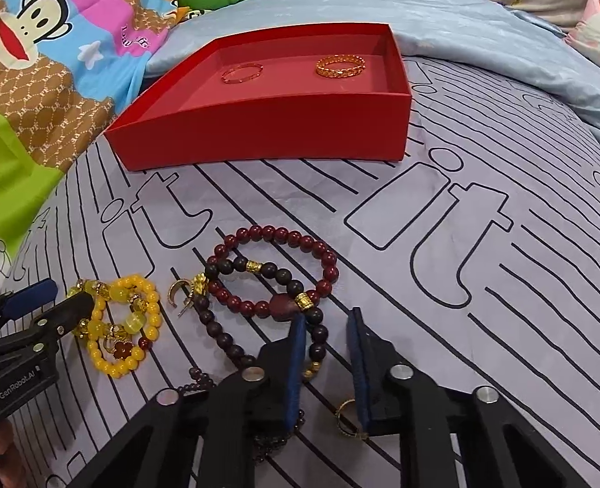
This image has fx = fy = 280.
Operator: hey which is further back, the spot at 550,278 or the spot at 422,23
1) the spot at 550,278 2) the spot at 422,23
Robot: 2
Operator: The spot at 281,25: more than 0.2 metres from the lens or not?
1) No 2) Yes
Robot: 2
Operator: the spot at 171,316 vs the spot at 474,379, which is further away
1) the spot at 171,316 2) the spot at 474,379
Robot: 1
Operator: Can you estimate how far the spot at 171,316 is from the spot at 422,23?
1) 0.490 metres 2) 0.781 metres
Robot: 1
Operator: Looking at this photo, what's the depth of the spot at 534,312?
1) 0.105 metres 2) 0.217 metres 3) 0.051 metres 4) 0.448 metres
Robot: 1
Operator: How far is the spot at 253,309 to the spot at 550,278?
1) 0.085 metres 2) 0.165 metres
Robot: 2
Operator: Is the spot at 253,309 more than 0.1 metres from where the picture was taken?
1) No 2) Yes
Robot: 2
